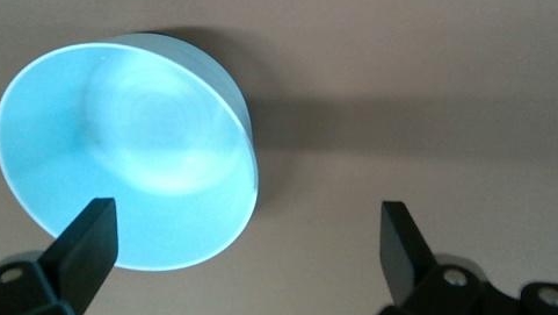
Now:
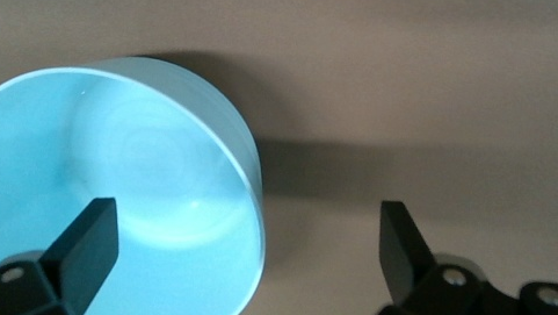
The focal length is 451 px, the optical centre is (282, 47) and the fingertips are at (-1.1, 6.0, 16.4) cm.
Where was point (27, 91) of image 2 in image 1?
[53, 64]
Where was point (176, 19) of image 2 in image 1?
out of view
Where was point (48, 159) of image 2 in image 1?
[67, 123]
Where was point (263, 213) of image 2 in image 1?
[257, 160]
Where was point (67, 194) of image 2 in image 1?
[84, 152]
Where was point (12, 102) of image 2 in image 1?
[40, 75]
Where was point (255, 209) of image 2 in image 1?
[250, 158]
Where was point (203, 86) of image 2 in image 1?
[203, 55]
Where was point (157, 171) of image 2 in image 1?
[161, 129]
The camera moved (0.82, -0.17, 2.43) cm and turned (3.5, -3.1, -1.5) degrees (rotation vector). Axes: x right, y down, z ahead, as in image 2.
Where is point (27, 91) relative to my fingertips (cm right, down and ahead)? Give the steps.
In image 1: (53, 64)
Lens distortion: small
With the camera's turn undone = (53, 64) rotated by (-3.5, 3.1, 1.5) degrees = (81, 85)
Parallax in x = 81 - 27 = 54 px
Pixels from centre = 81 - 282 = -201 px
Depth = (focal length * move right - pixels from centre * move ahead) / parallax = (451 * 0.82 - (-201) * 2.43) / 54 = (369.82 - (-488.43)) / 54 = 858.25 / 54 = 15.9 cm
Right of the camera = (x - centre x) * depth / focal length = (27 - 282) * 15.9 / 451 = -9.0 cm
Down from the camera = (y - centre y) * depth / focal length = (91 - 47) * 15.9 / 451 = 1.6 cm
Offset = (right, down, depth) - fingertips = (-9.0, 1.6, 15.9) - (-1.1, 6.0, 16.4) = (-7.9, -4.4, -0.5) cm
Between the fingers? no
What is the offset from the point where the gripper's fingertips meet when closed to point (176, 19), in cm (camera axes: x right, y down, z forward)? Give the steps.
In image 1: out of view, so can't triangulate
Depth by eye: about 17.9 cm
Right of the camera = (x - centre x) * depth / focal length = (176 - 282) * 17.9 / 451 = -4.2 cm
Down from the camera = (y - centre y) * depth / focal length = (19 - 47) * 17.9 / 451 = -1.1 cm
Offset = (right, down, depth) - fingertips = (-4.2, -1.1, 17.9) - (-1.1, 6.0, 16.4) = (-3.1, -7.1, 1.5) cm
Between the fingers? no
